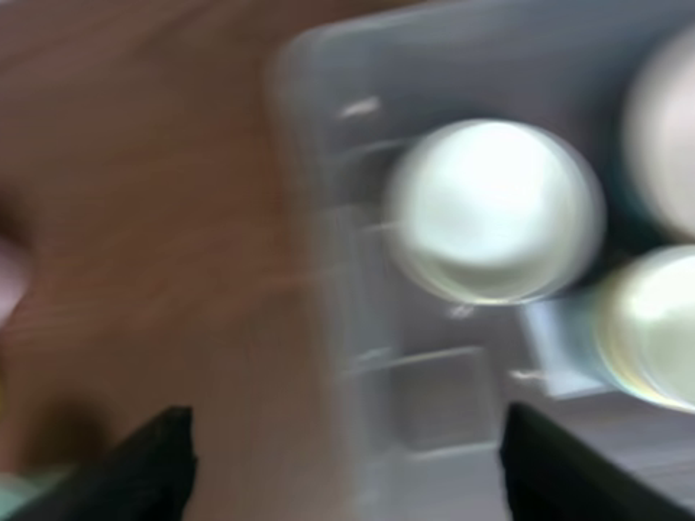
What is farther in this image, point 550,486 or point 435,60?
point 435,60

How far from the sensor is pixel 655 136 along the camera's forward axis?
0.27 m

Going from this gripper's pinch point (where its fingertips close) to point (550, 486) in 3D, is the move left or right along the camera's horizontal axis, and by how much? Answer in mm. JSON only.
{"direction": "right", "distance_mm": 35}

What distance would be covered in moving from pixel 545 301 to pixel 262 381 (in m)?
0.22

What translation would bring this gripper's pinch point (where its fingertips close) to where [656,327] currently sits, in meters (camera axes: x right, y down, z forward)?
(0.151, -0.002, 0.131)

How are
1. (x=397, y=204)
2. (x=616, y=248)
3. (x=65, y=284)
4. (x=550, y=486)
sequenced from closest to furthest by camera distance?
(x=550, y=486) → (x=397, y=204) → (x=616, y=248) → (x=65, y=284)

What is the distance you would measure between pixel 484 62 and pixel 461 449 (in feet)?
1.01

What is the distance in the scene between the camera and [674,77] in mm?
278

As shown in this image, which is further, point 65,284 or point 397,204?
point 65,284

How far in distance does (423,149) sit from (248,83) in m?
0.18

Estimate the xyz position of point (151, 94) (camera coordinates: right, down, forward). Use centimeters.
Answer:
(-17.6, -14.8, 41.5)

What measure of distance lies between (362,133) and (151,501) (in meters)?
0.35

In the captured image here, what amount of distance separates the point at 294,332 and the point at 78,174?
23.9 centimetres

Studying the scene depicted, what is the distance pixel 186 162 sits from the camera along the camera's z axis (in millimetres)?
399

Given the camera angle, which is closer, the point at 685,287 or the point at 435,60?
the point at 685,287

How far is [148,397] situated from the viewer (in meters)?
0.36

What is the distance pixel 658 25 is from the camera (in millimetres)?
391

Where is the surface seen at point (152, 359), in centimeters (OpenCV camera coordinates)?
(-15.5, 7.9, 36.9)

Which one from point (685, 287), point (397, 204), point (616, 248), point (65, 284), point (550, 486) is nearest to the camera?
point (550, 486)

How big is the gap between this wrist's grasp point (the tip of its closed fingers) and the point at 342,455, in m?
0.27

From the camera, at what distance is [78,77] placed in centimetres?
42.6

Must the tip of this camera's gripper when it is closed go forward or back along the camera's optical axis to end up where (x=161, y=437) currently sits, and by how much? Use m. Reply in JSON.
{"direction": "back", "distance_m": 0.017}

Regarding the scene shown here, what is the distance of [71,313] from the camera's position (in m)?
0.38

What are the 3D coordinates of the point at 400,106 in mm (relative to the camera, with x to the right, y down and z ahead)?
(44, -128, 393)

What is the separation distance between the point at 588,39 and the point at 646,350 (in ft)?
0.94

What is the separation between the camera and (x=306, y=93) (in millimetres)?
402

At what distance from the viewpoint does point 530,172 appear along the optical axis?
32.1cm
